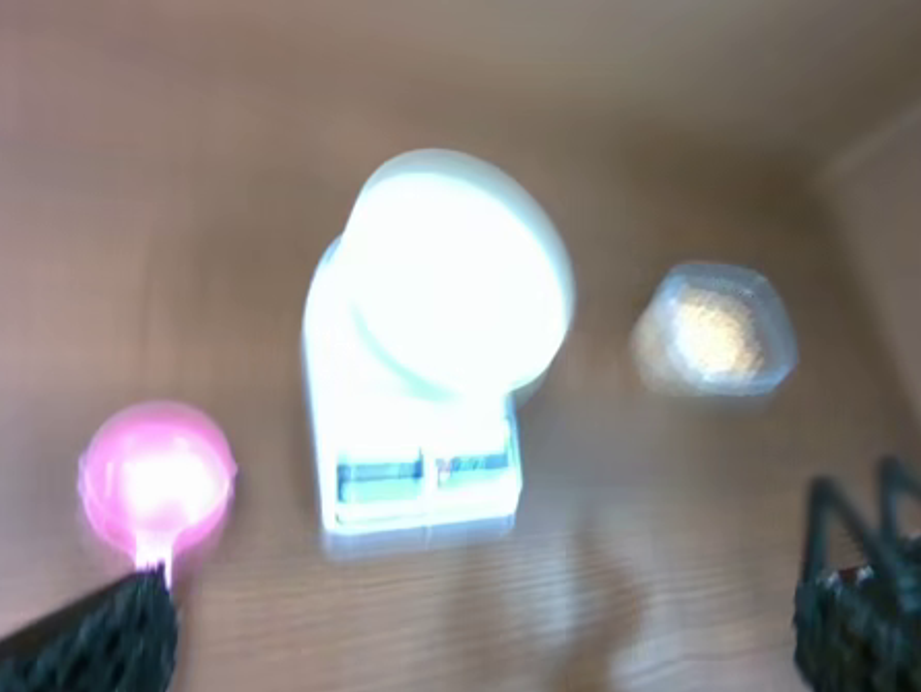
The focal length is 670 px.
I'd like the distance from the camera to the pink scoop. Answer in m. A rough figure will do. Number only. 0.38
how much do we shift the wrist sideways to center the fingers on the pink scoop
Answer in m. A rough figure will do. left: 0.20
